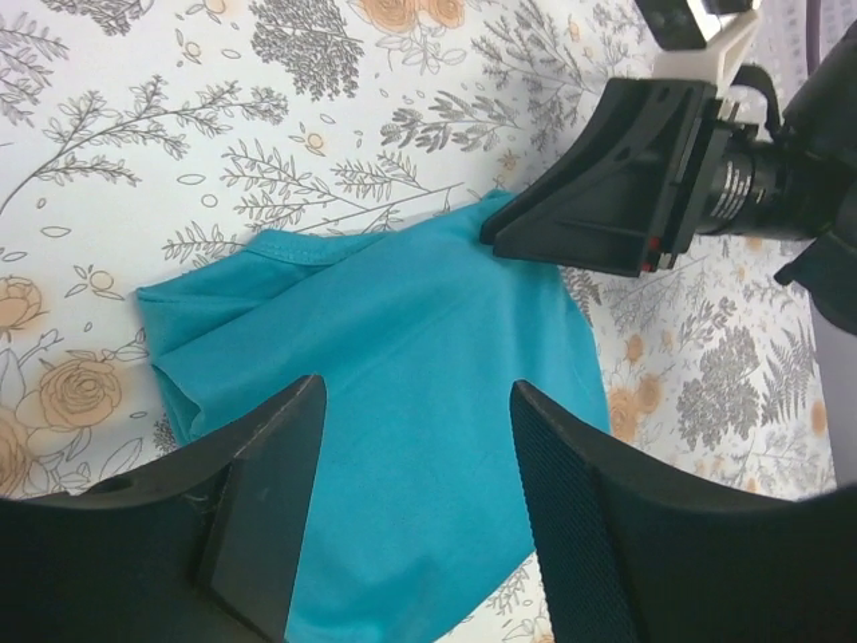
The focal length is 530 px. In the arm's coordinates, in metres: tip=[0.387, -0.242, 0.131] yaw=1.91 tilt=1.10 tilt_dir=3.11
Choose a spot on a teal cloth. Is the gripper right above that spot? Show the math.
Teal cloth: at (421, 327)
Going straight down, the gripper lands at: (274, 387)
Error right in the image ~ 0.060 m
Error up in the image ~ 0.029 m
Image right, in the arm's axes = (cos(yaw), sin(yaw)) = (cos(1.91), sin(1.91)) = (-0.333, 0.943)
Image up, in the arm's axes = (-sin(yaw), cos(yaw)) = (-0.943, -0.333)
Move = error right * image right + error up * image up = 0.060 * (-0.333, 0.943) + 0.029 * (-0.943, -0.333) = (-0.047, 0.047) m
Target = tip + move = (0.387, -0.242) + (-0.047, 0.047) = (0.340, -0.195) m
Distance to move = sqrt((-0.047)**2 + 0.047**2) = 0.066 m
Lined up (within 0.02 m)? 0.066 >= 0.02, so no
